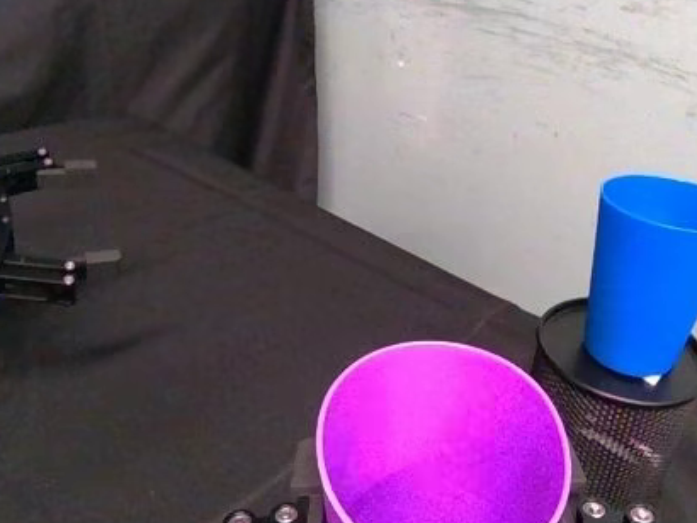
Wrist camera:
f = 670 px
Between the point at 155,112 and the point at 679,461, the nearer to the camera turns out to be the point at 679,461.
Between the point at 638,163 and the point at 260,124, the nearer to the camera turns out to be the point at 638,163.
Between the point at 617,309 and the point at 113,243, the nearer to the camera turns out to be the point at 617,309.
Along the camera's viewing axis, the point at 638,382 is 30.7 cm out.
